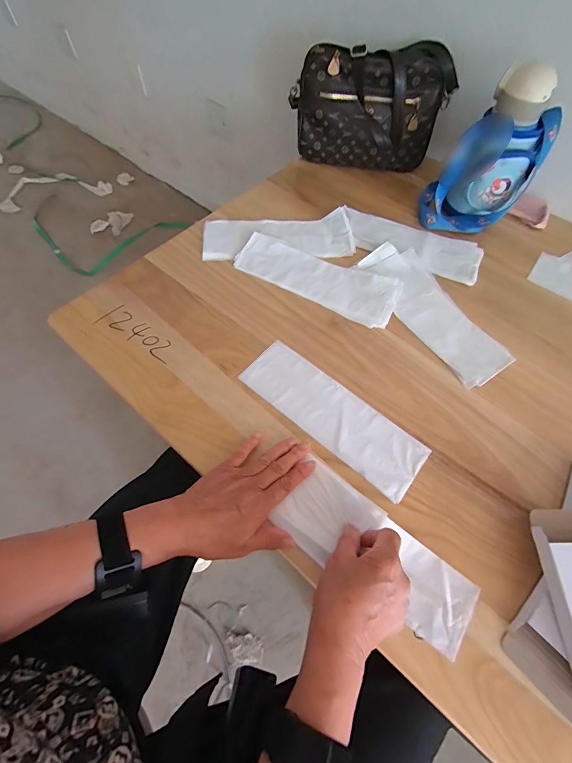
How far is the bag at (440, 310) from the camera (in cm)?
52.7
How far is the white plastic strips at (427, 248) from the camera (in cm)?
58.8
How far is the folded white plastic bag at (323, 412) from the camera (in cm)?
44.6
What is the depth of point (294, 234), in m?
0.577
